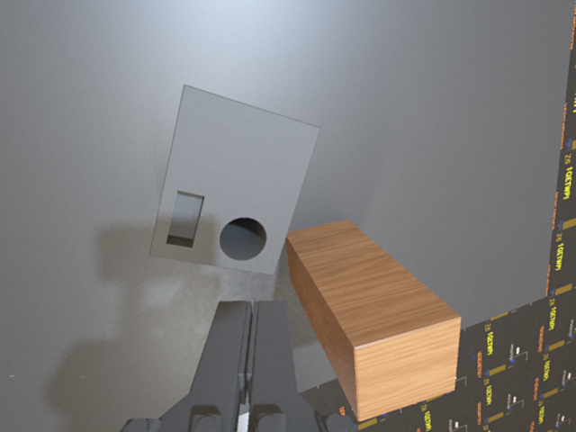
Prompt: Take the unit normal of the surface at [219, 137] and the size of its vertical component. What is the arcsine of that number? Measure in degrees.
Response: Approx. 90°

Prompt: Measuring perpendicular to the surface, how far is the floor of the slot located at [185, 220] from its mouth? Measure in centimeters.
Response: Approx. 1.3cm

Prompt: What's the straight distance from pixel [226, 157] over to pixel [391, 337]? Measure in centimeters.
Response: Approx. 12.0cm

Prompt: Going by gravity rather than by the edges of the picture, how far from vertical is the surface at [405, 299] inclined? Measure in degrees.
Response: Approx. 0°

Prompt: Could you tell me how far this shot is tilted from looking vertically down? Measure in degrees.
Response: Approx. 25°

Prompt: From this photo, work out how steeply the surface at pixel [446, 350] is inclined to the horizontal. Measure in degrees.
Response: Approx. 0°

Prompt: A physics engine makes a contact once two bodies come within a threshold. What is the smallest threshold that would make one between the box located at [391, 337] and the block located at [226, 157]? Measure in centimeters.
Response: Approx. 2.4cm

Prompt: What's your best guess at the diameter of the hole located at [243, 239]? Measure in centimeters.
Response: Approx. 2.7cm

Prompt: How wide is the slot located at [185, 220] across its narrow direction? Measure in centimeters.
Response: Approx. 1.4cm

